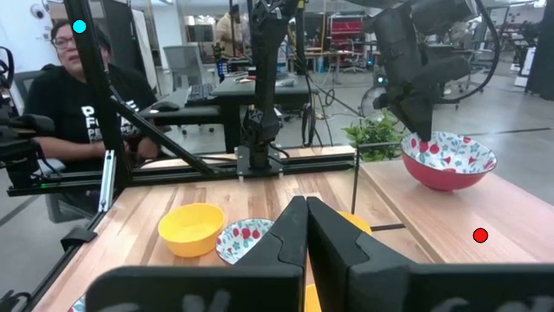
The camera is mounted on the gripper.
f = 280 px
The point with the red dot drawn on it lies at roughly 31.3 cm from the camera.
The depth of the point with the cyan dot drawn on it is 57.8 cm.
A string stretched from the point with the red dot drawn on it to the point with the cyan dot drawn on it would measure 78.0 cm.
